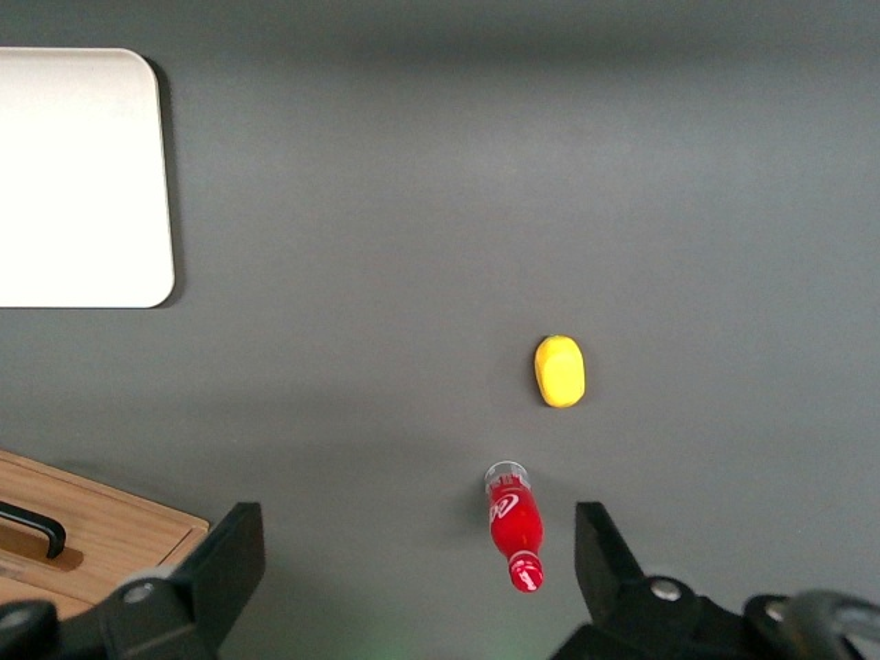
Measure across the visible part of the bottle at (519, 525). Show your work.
Real span ≈ 5.1 cm
Opposite edges: (491, 535), (541, 519)
Apparent span = √((541 − 491)² + (535 − 519)²) = 52 px
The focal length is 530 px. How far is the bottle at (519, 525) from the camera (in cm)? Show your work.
Depth = focal length × real span / apparent span = 530 × 5.1 / 52 = 52.0 cm
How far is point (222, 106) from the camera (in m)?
0.556
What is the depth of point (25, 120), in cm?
55.5
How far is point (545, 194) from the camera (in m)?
0.575
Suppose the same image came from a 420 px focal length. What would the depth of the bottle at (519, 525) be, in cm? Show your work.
Depth = focal length × real span / apparent span = 420 × 5.1 / 52 = 41.2 cm
